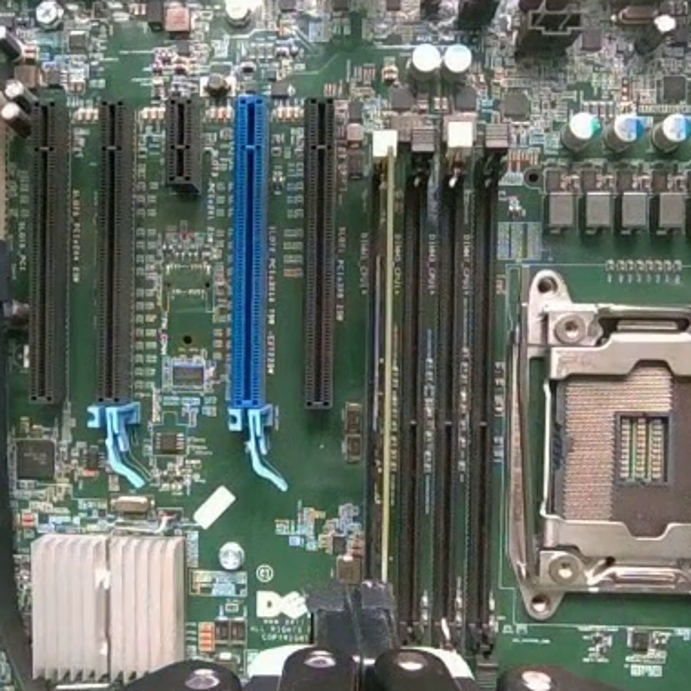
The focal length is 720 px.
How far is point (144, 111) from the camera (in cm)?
21.8
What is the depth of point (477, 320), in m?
0.211
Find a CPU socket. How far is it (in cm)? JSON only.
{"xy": [640, 404], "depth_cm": 20.9}
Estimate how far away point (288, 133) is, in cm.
21.6
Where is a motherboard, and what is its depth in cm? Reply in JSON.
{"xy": [300, 320], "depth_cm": 21.7}
